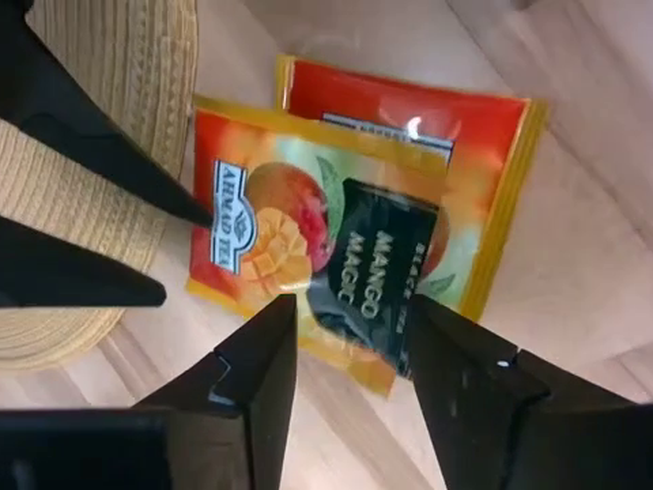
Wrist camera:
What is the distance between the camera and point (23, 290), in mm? 107
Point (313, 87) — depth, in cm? 11.0
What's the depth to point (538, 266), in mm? 106
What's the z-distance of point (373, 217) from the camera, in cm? 10.9
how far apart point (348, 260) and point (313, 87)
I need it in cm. 4.4
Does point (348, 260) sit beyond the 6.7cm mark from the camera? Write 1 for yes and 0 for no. 1
